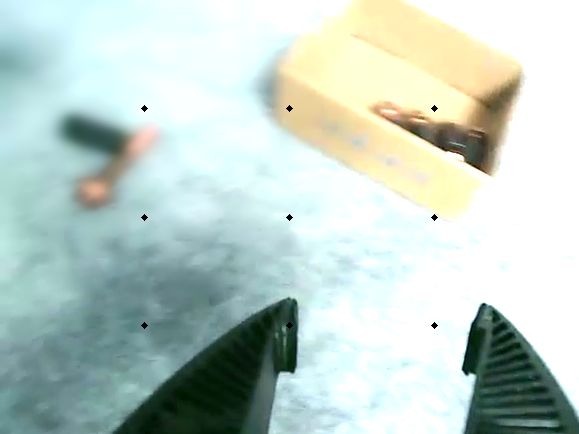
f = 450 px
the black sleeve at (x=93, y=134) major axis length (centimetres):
3.9
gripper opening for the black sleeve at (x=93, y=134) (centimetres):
1.7
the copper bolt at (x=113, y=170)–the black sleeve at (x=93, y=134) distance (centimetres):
2.6
